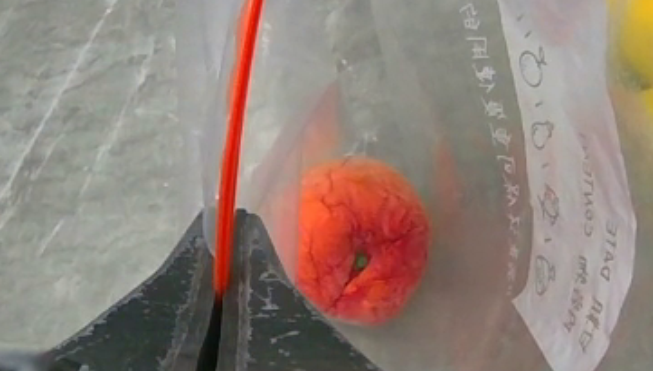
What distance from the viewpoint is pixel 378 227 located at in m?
0.157

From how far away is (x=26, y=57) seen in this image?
0.393 metres

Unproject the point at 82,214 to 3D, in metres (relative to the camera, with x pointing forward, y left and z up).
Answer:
(0.372, 0.118, -0.014)

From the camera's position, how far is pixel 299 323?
92 mm

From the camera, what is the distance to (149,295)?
99 mm

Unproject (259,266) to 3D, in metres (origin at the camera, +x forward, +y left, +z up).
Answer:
(0.111, 0.010, -0.011)

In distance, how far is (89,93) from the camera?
1.265 ft

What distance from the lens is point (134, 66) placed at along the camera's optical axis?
1.267 feet

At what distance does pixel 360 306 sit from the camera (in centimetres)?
15.9

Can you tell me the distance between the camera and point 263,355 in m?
0.081

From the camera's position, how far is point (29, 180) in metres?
0.378
